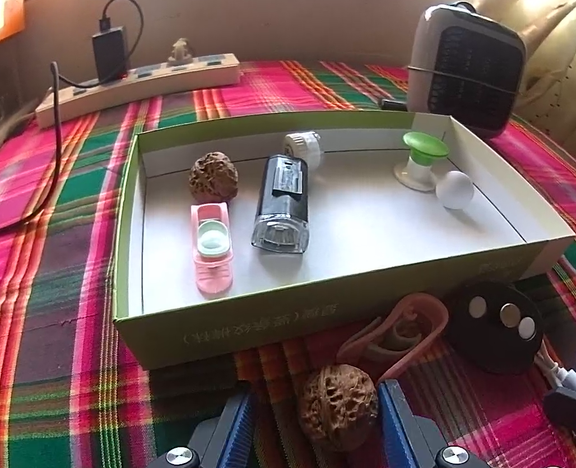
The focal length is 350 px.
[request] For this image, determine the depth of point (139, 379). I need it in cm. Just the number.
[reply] 12.2
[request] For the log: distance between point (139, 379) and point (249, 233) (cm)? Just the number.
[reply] 9.3
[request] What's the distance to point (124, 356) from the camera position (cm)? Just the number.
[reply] 12.9
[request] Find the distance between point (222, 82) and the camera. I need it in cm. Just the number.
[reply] 37.9
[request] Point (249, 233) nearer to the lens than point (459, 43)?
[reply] yes
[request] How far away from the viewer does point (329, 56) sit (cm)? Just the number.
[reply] 54.9
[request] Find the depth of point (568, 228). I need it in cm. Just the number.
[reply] 15.8
